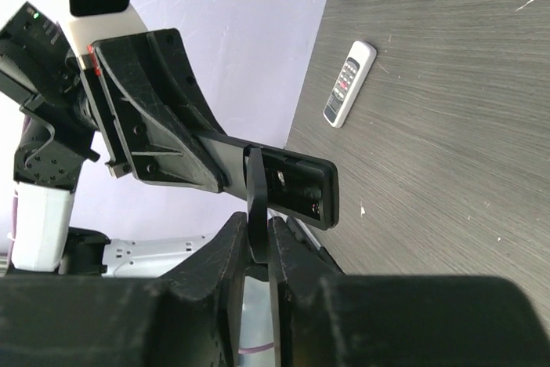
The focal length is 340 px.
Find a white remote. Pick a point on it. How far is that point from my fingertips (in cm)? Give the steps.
Where the fingertips would meet: pixel (256, 218), depth ≈ 14.9 cm
White remote: pixel (362, 55), depth ≈ 50.5 cm
Ahead = object depth - fingertip depth = 50.5 - 14.9 = 35.6 cm
Right of the fingertips ≈ 15.1 cm
Down from the fingertips ≈ -20.3 cm
Straight-line distance = sqrt(ahead^2 + right^2 + down^2) = sqrt(35.6^2 + 15.1^2 + (-20.3)^2) = 43.7 cm
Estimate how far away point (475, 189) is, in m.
0.33
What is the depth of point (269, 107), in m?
0.81
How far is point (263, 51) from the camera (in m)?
0.75
